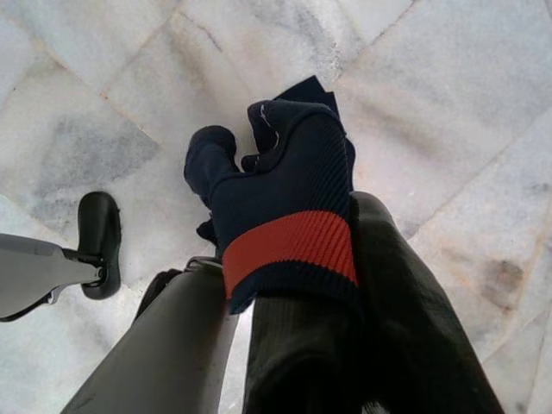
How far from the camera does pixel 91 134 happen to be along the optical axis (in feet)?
2.006

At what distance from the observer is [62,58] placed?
1.936ft

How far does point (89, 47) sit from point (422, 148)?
618 mm

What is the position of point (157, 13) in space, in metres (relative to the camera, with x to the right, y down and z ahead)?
(-0.203, -0.324, 0.590)

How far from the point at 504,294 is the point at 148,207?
0.730 m

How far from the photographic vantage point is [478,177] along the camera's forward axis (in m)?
0.674

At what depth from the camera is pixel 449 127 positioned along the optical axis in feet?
2.149

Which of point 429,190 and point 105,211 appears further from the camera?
point 429,190

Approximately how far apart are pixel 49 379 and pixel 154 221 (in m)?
0.370

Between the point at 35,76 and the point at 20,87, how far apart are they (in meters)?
0.033

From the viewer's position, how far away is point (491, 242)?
0.696 meters

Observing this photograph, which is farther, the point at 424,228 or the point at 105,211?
the point at 424,228

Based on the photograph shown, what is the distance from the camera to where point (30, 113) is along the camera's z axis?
60.0 cm

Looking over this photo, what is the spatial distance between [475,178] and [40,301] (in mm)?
729

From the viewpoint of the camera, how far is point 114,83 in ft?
1.973

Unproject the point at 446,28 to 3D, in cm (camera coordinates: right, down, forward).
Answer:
(30.6, -31.8, 62.9)

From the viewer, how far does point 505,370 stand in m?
0.752

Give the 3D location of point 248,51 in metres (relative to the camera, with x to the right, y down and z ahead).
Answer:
(-0.049, -0.266, 0.608)

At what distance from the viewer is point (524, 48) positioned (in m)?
0.646

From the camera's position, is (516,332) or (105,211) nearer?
(105,211)

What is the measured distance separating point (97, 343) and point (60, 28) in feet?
1.864
